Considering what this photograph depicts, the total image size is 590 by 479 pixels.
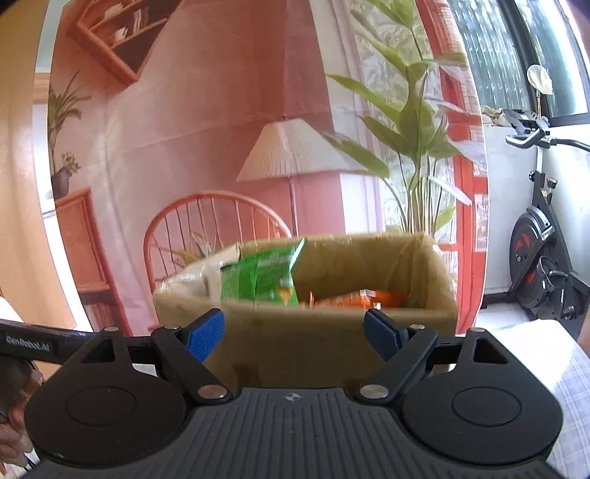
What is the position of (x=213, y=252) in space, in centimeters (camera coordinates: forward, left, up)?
(62.2, 17.8, -2.3)

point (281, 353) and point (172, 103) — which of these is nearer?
point (281, 353)

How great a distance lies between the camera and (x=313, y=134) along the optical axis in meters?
0.541

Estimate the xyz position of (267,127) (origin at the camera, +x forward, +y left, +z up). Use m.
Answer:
(0.542, 0.049, 0.242)

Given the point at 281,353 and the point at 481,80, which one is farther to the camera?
the point at 481,80

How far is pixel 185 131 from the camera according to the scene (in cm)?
55.1

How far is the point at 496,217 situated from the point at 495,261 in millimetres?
261

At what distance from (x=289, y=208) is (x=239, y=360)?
39.6cm

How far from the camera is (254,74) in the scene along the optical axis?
1.679 ft

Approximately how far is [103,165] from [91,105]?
0.188 m

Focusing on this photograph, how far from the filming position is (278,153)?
1.820 ft

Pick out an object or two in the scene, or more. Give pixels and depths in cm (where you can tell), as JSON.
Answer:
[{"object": "green packet", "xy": [264, 276], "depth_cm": 29.5}, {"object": "orange packet", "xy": [354, 299]}]

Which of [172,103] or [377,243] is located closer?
[377,243]

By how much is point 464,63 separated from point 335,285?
24.44 inches

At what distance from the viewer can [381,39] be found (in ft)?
1.545

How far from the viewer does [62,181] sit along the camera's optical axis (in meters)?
0.585

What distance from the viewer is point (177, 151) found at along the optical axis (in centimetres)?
56.4

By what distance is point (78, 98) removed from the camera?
20.82 inches
